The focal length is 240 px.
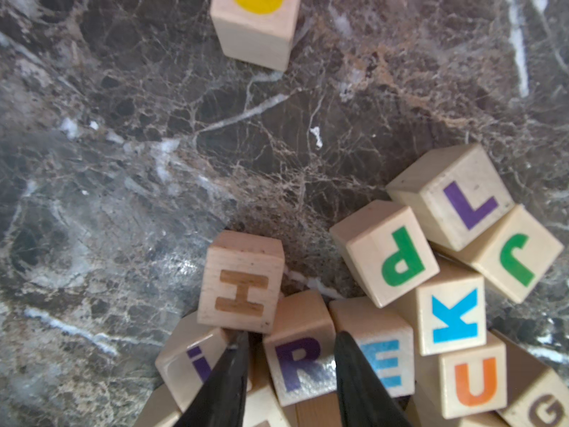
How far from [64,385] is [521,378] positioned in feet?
0.725

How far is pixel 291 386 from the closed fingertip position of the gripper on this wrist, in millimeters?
16

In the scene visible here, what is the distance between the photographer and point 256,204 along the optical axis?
11.8 cm

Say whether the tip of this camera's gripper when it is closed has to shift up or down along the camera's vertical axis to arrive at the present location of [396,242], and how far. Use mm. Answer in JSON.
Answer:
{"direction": "up", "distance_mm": 38}

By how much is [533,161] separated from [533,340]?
0.313 feet

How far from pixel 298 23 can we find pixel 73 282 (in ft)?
0.519

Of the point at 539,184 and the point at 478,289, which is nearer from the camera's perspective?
the point at 478,289

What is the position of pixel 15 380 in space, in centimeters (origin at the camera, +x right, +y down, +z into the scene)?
(-13.4, 7.8, 12.3)

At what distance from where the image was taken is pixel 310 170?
0.118 metres

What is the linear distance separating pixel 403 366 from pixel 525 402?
0.060m

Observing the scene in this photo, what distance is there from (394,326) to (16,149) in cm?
18.3

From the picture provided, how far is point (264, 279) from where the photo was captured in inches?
3.63

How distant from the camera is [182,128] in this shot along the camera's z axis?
11.2 cm

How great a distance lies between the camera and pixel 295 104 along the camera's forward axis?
0.113 metres

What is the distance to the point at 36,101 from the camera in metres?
0.107

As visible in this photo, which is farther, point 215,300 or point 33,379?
point 33,379

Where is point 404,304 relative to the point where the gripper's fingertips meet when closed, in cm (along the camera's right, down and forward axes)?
(5.2, -1.0, 1.0)

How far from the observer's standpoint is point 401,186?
4.19 inches

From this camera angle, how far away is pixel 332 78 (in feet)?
0.369

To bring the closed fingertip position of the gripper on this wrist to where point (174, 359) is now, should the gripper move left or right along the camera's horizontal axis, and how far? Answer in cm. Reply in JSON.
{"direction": "left", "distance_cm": 4.4}

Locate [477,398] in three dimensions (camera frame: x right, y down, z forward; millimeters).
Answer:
(84, 75, 105)

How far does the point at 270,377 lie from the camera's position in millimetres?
101

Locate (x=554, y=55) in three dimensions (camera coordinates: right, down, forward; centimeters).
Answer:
(13.6, -7.5, 11.7)
